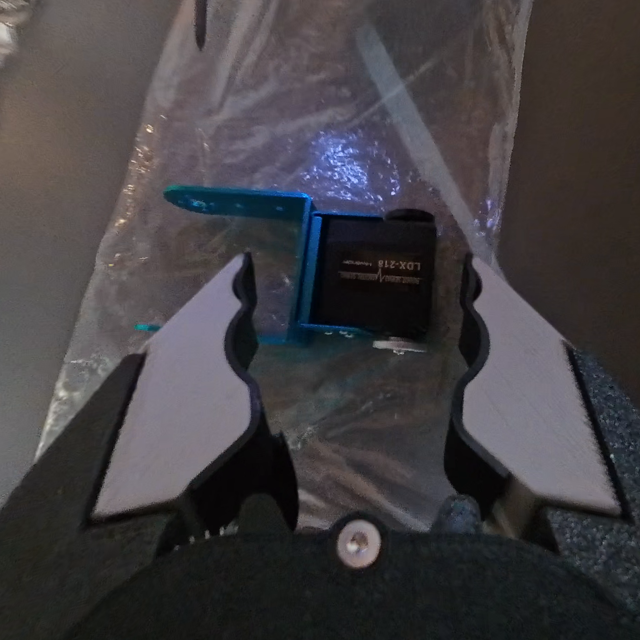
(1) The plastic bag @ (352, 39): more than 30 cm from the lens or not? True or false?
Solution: False.
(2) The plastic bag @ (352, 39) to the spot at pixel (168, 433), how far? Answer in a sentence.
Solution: The spot at pixel (168, 433) lies at a distance from the plastic bag @ (352, 39) of about 18.5 cm.
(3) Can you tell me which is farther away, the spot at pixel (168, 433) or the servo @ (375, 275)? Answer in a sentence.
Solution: Given the spot at pixel (168, 433) and the servo @ (375, 275), the farther one from the lens is the servo @ (375, 275).
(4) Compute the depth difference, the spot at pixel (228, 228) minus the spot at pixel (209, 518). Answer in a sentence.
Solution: The extra depth of the spot at pixel (228, 228) over the spot at pixel (209, 518) is 10.7 cm.
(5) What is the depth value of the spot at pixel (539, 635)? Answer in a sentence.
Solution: Looking through the camera, the spot at pixel (539, 635) is about 4.4 cm away.
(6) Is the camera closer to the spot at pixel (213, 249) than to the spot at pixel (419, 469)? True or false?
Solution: False.
